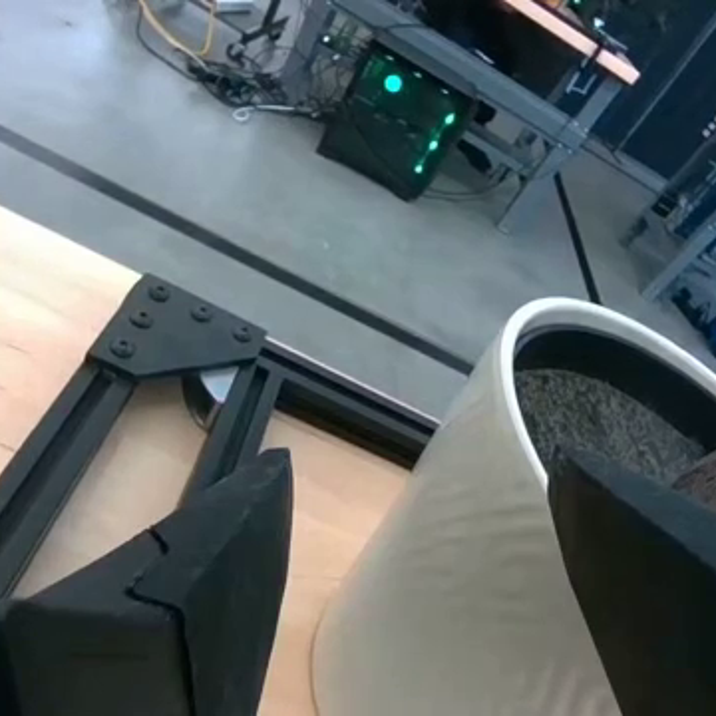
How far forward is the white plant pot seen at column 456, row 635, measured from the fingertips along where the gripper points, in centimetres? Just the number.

2

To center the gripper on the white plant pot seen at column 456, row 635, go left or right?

right

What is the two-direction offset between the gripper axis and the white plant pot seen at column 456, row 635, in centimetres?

1 to the right, 5 down

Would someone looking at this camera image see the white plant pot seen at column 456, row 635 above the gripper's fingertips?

no

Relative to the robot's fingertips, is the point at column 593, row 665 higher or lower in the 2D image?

lower

